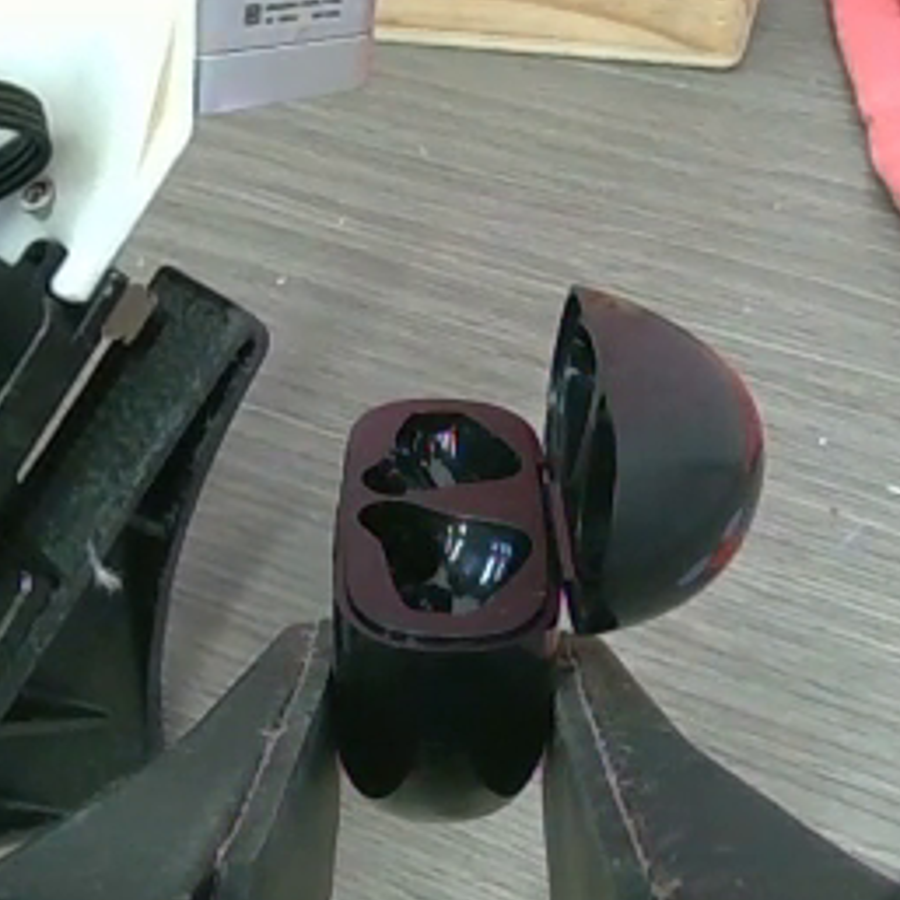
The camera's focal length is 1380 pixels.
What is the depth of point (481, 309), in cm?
36.4
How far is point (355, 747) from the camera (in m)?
0.126
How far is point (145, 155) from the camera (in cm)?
19.8
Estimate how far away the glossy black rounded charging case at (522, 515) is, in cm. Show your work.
Physical span ≈ 4.8 cm
Edge pixels: (334, 720), (687, 336)
Span in the image = √((687 - 334)² + (720 - 336)²) = 522 px
Distance = focal length · physical span / span in the image = 1380 · 4.8 / 522 = 12.7 cm
